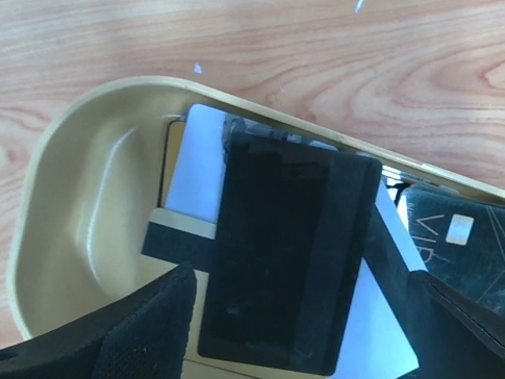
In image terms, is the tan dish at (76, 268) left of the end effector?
yes
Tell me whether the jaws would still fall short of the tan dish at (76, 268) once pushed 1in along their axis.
no
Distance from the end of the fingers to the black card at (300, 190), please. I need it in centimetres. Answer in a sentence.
The separation between the fingertips and the black card at (300, 190) measures 2.9cm.
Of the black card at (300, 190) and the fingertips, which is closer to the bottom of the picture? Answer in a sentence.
The fingertips are nearer the bottom of the picture than the black card at (300, 190).
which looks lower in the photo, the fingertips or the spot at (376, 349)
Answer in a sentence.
The spot at (376, 349) is lower in the photo.
